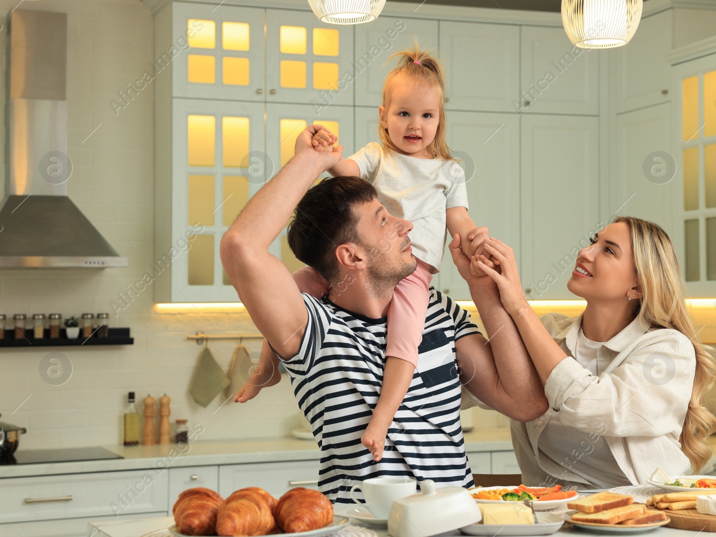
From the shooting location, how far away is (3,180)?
373 cm

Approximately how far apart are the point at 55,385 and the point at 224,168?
1278mm

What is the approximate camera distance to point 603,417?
183 centimetres

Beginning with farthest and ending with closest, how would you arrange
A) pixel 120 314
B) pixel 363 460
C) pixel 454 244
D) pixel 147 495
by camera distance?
pixel 120 314
pixel 147 495
pixel 454 244
pixel 363 460

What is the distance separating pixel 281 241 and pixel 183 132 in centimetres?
66

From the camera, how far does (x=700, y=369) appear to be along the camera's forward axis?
6.67ft

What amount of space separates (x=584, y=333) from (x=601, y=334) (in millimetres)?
63

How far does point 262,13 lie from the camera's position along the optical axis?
3.74m

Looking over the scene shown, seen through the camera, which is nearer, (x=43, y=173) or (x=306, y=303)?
(x=306, y=303)

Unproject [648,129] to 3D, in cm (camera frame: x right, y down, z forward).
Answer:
(144, -69, 403)

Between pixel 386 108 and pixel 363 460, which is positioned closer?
pixel 363 460

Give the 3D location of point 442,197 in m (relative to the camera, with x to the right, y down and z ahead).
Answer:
(0.21, -0.18, 2.06)

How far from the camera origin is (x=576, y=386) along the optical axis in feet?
5.87

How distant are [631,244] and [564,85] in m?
2.26

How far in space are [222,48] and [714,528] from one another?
2.99 m

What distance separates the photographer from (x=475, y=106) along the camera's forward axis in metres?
4.03

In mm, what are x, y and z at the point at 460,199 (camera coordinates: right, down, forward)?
(264, -179, 2090)

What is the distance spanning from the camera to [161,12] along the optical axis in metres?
3.88

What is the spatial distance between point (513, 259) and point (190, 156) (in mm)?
2146

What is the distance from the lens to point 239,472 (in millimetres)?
3457

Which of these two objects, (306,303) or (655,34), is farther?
(655,34)

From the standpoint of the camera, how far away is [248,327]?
4.05 metres

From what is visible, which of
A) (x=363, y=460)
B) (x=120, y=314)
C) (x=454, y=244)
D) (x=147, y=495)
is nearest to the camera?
(x=363, y=460)
